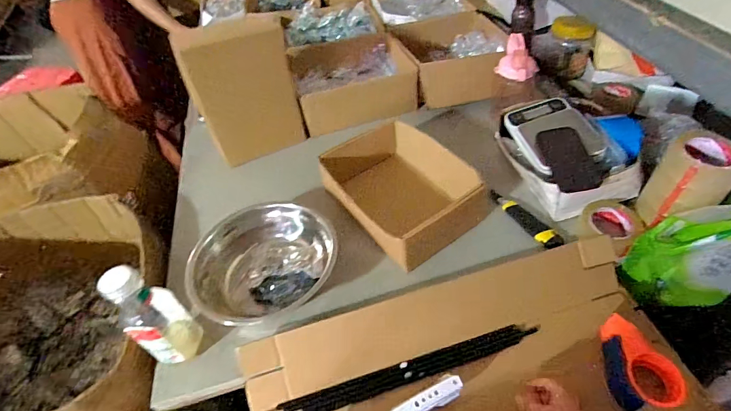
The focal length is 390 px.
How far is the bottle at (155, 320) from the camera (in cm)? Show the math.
Opposite edges: (103, 273), (197, 355)
Physical span across the view ≈ 18.1 cm
Span in the image = √((197 − 103)² + (355 − 273)²) = 125 px
Distance = focal length × physical span ÷ span in the image = 390 × 18.1 ÷ 125 = 56.5 cm
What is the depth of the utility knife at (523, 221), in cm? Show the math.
Opposite edges: (490, 190), (562, 245)
Physical span across the view ≈ 18.5 cm
Span in the image = √((562 − 490)² + (245 − 190)²) = 91 px
Distance = focal length × physical span ÷ span in the image = 390 × 18.5 ÷ 91 = 79.3 cm
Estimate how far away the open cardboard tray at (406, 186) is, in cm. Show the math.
Opposite edges: (359, 134), (457, 240)
Physical span across the view ≈ 29.8 cm
Span in the image = √((457 − 359)² + (240 − 134)²) = 144 px
Distance = focal length × physical span ÷ span in the image = 390 × 29.8 ÷ 144 = 80.7 cm
